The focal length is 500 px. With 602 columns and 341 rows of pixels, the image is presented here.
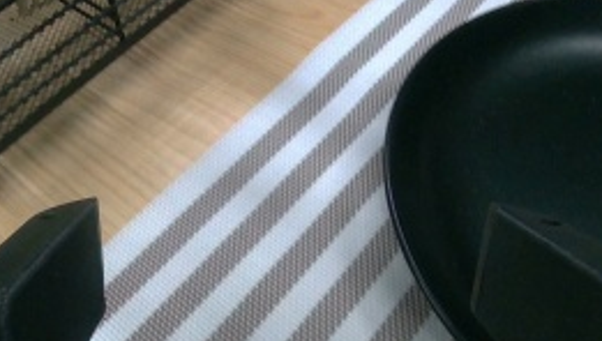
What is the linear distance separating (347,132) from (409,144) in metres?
0.039

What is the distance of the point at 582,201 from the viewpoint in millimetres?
209

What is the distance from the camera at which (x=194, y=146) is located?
9.05 inches

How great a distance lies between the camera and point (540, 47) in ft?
0.812

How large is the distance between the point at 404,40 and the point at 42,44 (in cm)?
19.5

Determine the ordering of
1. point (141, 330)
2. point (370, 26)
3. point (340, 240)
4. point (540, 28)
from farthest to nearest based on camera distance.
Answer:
point (370, 26) → point (540, 28) → point (340, 240) → point (141, 330)

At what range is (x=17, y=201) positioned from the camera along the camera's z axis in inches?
8.25

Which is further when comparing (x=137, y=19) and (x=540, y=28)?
(x=137, y=19)

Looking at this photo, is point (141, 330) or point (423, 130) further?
point (423, 130)

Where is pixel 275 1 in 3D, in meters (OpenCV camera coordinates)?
(-0.015, -0.095, 0.291)

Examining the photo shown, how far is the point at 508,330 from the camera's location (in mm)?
91

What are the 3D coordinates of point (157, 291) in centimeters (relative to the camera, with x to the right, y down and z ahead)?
(-5.6, 4.7, 18.8)

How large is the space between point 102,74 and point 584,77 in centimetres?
23.0

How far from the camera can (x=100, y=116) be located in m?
0.239

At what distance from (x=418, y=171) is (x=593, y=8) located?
0.123 meters

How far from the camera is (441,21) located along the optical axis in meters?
0.281

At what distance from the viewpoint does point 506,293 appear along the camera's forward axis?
9.1 centimetres

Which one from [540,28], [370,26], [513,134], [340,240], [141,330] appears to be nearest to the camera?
[141,330]

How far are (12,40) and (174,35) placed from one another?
0.298ft

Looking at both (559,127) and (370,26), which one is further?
(370,26)

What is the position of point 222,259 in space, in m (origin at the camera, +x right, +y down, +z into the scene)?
(-0.032, 0.036, 0.197)

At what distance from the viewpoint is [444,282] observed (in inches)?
6.73

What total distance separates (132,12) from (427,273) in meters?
0.216
